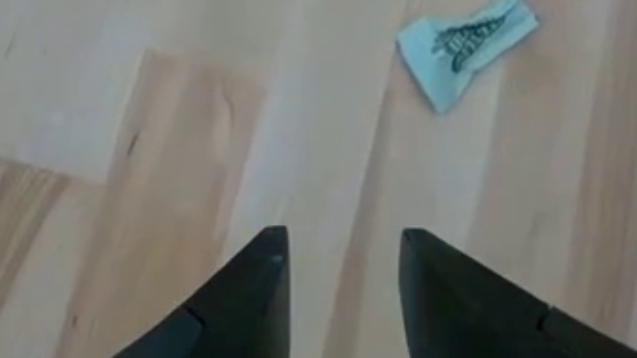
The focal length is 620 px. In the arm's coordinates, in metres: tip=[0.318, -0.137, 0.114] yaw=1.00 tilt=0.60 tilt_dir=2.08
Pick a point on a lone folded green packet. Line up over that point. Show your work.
Lone folded green packet: pixel (465, 42)
Going straight down, the gripper lands at: (227, 254)
Gap right in the image ≈ 0.088 m
Gap up in the image ≈ 0.080 m
Image right, in the arm's axes = (cos(yaw), sin(yaw)) = (cos(1.00), sin(1.00)) = (0.540, 0.841)
Image up, in the arm's axes = (-sin(yaw), cos(yaw)) = (-0.841, 0.540)
Move = gap right * image right + gap up * image up = 0.088 * (0.540, 0.841) + 0.080 * (-0.841, 0.540) = (-0.020, 0.117) m
Target = tip + move = (0.318, -0.137) + (-0.020, 0.117) = (0.298, -0.020) m
Distance to move = sqrt((-0.020)^2 + 0.117^2) = 0.119 m
Lined up already (within 0.02 m)? 0.119 >= 0.02, so no
